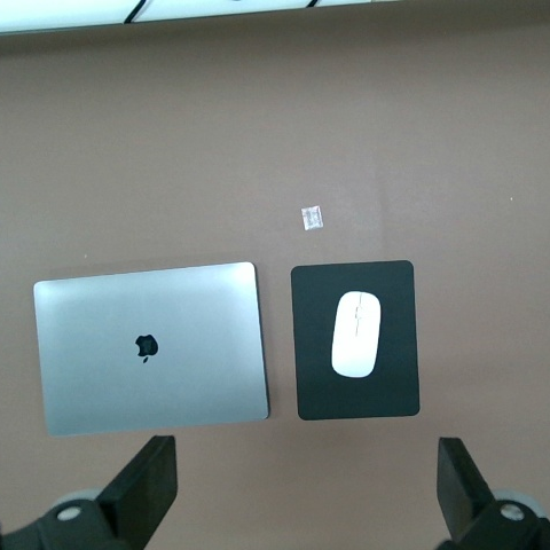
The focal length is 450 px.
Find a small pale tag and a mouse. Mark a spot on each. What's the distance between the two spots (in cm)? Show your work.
Small pale tag: at (311, 217), depth ≈ 59.3 cm
Mouse: at (355, 335), depth ≈ 57.5 cm
Difference across the image ≈ 16.6 cm
Depth difference = 59.3 - 57.5 = 1.8 cm
Straight-line distance = √(difference across the image² + depth difference²) = √(16.6² + 1.8²) = 16.7 cm
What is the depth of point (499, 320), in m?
0.587
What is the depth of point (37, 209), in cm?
60.3
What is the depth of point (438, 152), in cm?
58.7
